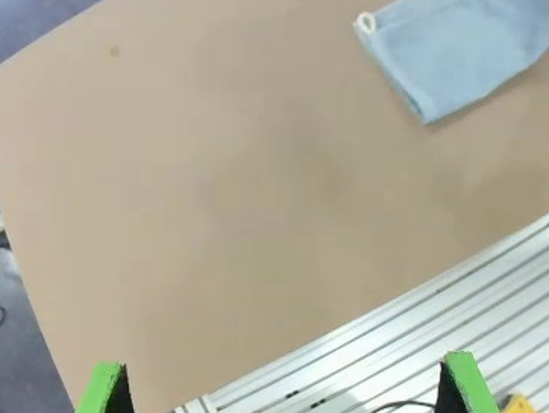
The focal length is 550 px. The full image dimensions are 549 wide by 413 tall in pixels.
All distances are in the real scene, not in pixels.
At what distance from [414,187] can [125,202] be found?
381mm

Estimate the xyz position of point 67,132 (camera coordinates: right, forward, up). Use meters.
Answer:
(-0.301, 0.759, 0.108)

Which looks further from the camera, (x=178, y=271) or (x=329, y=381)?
(x=329, y=381)

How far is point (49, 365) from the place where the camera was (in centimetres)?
160.4

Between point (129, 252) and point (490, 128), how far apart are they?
0.50 meters

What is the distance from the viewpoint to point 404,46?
71.5 centimetres

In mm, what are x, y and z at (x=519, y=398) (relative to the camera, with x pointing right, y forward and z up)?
(347, 695, -271)

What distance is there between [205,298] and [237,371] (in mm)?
100

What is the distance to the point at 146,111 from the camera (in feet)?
2.46

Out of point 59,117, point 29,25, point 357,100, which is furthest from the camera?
point 29,25

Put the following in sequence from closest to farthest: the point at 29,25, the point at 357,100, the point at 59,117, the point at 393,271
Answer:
1. the point at 393,271
2. the point at 357,100
3. the point at 59,117
4. the point at 29,25

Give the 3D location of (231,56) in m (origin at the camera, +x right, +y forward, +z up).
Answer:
(-0.061, 0.749, 0.209)

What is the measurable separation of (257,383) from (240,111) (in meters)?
0.39

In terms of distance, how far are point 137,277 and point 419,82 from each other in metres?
0.45

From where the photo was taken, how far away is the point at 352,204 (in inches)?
26.93

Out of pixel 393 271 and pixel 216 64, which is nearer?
pixel 393 271

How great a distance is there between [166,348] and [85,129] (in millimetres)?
329

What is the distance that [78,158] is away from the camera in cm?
74.7

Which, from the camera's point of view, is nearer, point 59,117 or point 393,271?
point 393,271

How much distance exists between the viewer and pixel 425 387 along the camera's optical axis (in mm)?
752

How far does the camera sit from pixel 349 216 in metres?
0.68

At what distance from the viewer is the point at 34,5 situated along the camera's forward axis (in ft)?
6.21

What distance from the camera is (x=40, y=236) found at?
731 millimetres
